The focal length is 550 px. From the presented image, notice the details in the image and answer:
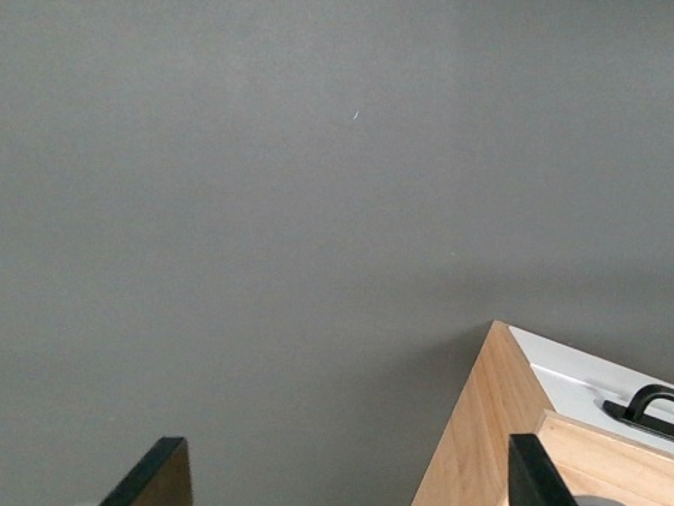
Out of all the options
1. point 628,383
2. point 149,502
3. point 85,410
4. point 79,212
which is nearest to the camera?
point 149,502

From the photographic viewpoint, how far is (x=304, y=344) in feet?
1.97

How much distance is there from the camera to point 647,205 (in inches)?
20.79

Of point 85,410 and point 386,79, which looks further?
point 85,410

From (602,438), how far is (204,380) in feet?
1.38

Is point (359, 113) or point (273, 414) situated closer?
point (359, 113)

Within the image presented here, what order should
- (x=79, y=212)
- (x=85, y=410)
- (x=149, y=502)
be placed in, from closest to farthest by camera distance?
(x=149, y=502) < (x=79, y=212) < (x=85, y=410)

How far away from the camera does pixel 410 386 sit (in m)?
0.60

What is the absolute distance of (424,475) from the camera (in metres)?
0.62

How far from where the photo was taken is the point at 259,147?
1.829 ft

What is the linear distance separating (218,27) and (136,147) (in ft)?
0.47

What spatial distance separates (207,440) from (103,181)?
307mm

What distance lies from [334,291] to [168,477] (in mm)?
442

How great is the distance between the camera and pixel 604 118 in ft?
1.69

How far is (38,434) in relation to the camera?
66.0 cm

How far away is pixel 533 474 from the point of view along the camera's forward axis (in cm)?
12.2

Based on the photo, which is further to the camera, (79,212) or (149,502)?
(79,212)

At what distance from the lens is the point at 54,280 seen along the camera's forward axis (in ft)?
2.01

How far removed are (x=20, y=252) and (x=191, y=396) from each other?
0.24 metres

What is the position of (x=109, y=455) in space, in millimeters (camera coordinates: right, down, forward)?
(-264, 237, 657)

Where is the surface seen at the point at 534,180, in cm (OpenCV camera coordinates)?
(19.9, -7.3, 53.5)

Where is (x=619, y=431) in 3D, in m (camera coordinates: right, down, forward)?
(0.205, 0.130, 0.377)

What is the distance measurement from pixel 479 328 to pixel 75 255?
17.19 inches
